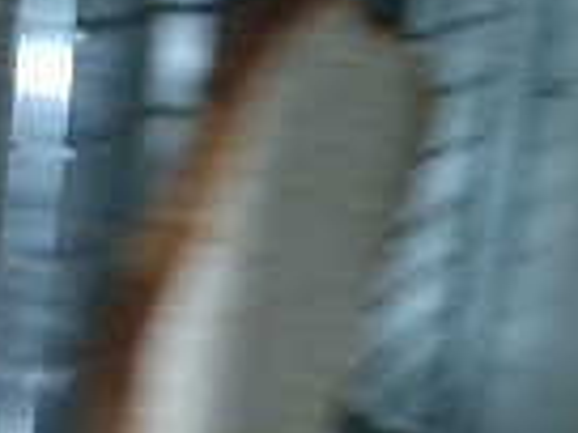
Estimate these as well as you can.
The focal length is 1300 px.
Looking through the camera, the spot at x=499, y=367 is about 16.7 inches away.
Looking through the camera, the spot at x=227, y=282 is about 9.0 inches away.
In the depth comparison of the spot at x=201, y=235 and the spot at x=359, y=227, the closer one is the spot at x=201, y=235.
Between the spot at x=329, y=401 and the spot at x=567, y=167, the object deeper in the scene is the spot at x=567, y=167.
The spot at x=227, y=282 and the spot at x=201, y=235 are 0.5 inches apart.
